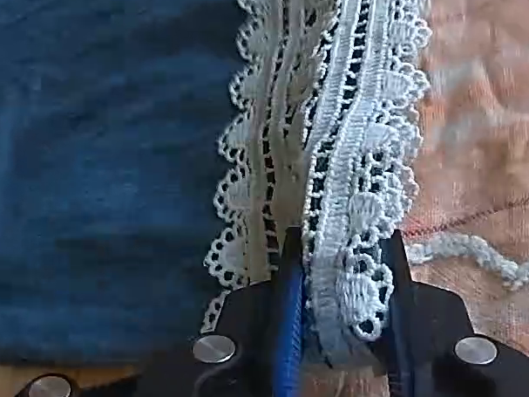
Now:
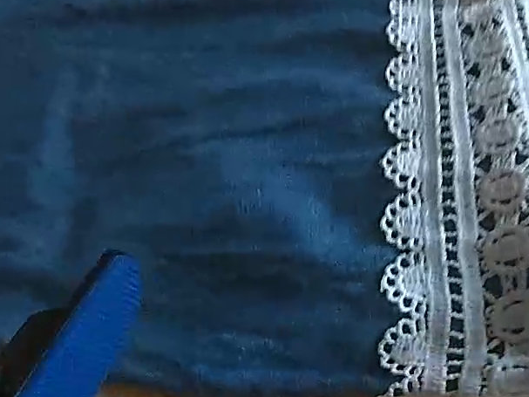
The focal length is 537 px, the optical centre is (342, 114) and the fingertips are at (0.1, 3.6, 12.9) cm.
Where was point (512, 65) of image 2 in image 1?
[340, 1]
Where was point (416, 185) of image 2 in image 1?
[244, 156]
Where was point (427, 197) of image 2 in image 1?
[253, 166]
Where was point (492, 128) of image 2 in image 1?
[300, 73]
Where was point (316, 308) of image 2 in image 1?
[159, 281]
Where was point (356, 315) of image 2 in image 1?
[189, 287]
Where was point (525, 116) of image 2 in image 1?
[333, 55]
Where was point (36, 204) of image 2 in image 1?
out of view
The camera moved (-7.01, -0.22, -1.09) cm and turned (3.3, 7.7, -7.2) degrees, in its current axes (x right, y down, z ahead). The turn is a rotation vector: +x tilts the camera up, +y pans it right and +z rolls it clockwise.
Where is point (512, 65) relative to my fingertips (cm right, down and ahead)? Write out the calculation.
Match in image 1: (340, 1)
Lens distortion: small
Corrected for the turn = (340, 1) rotated by (-3.3, -7.7, 7.2) degrees = (280, 28)
Parallax in x = 280 − 512 = -232 px
Pixels from centre = 280 − 342 = -62 px
Depth = (focal length × move right − pixels from centre × move ahead) ÷ parallax = (537 × (-7.01) − (-62) × (-1.09)) ÷ (-232) = (-3764.37 − 67.58) ÷ (-232) = -3831.95 ÷ (-232) = 16.5 cm
Right of the camera ≈ 5.4 cm
Down from the camera ≈ -1.5 cm
From the fingertips = (right, down, depth) − fingertips = (5.4, -1.5, 16.5) − (0.1, 3.6, 12.9) = (5.3, -5.1, 3.6) cm
If I closed now, would that point be between the fingertips? no
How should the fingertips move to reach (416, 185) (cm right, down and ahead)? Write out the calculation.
Match in image 1: (244, 156)
Lens distortion: small
Corrected for the turn = (244, 156) rotated by (-3.3, -7.7, 7.2) degrees = (160, 171)
Parallax in x = 160 − 416 = -256 px
Pixels from centre = 160 − 342 = -182 px
Depth = (focal length × move right − pixels from centre × move ahead) ÷ parallax = (537 × (-7.01) − (-182) × (-1.09)) ÷ (-256) = (-3764.37 − 198.38) ÷ (-256) = -3962.75 ÷ (-256) = 15.5 cm
Right of the camera = (x − centre x) × depth ÷ focal length = (416 − 342) × 15.5 ÷ 537 = 2.1 cm
Down from the camera = (y − centre y) × depth ÷ focal length = (185 − 114) × 15.5 ÷ 537 = 2.0 cm
From the fingertips = (right, down, depth) − fingertips = (2.1, 2.0, 15.5) − (0.1, 3.6, 12.9) = (2.0, -1.6, 2.6) cm
If I closed now, would that point be between the fingertips? no
